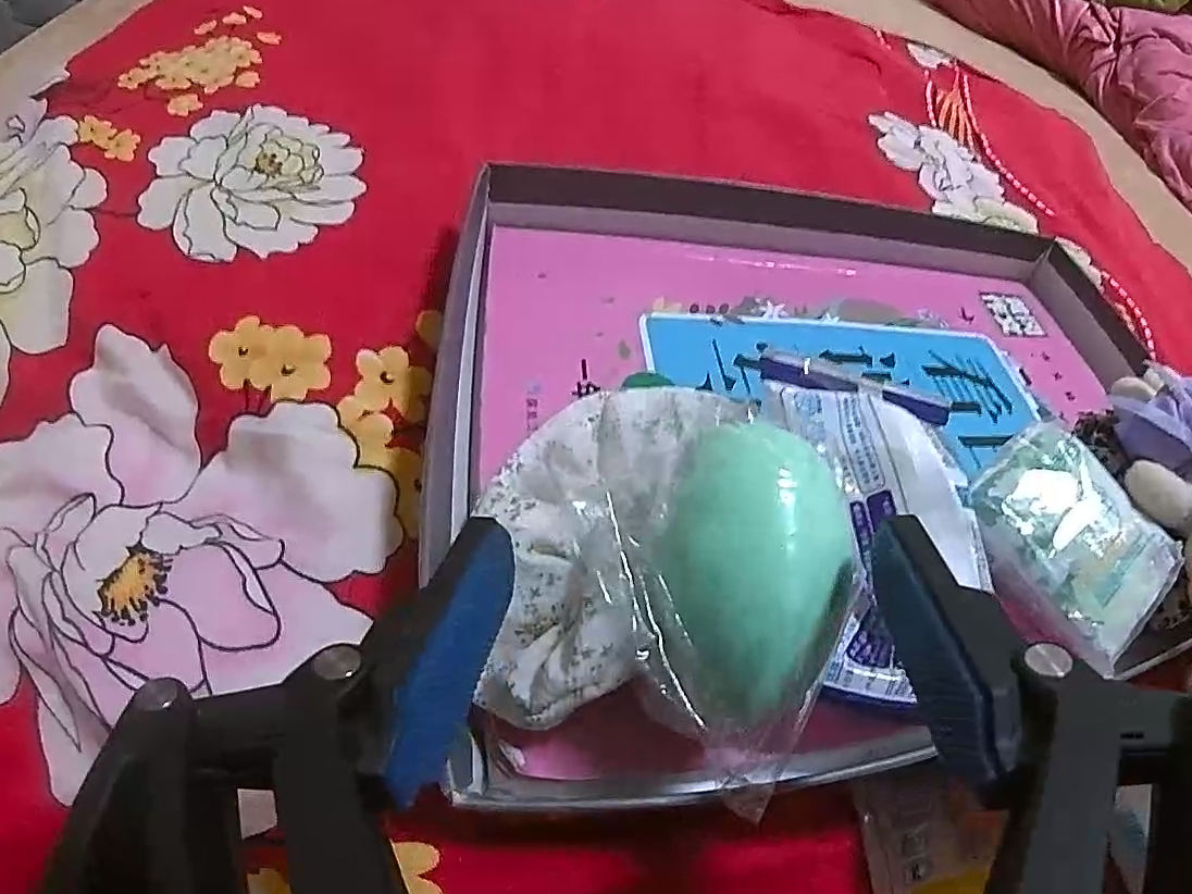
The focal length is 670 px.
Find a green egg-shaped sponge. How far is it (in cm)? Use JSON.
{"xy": [756, 551], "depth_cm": 12.0}
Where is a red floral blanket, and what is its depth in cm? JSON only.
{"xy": [134, 380], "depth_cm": 15.4}
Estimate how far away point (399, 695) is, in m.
0.068
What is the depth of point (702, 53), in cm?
42.8
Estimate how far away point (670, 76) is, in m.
0.391
